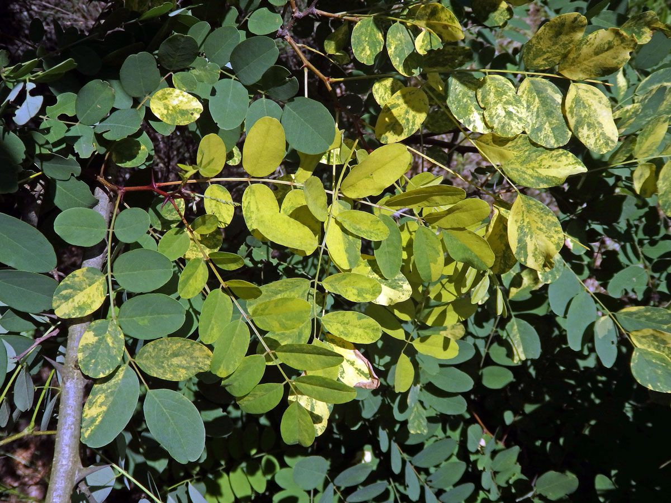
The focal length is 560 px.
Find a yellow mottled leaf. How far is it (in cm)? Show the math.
Pixel: (80, 293)
Endpoints: (56, 312), (103, 274)
Size in the image = sqrt((103 - 56)**2 + (312 - 274)**2) = 60 px
Physical size ~ 2.9 cm
Distance from the camera = focal length * physical size / size in the image = 560 * 2.9 / 60 = 27.1 cm
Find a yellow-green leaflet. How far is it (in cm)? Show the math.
Pixel: (530, 160)
Endpoints: (476, 143), (586, 171)
Size in the image = sqrt((586 - 476)**2 + (171 - 143)**2) = 114 px
Physical size ~ 5.7 cm
Distance from the camera = focal length * physical size / size in the image = 560 * 5.7 / 114 = 28.0 cm
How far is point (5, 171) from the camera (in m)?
0.258
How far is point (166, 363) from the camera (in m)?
0.271
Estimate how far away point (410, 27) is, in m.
0.282
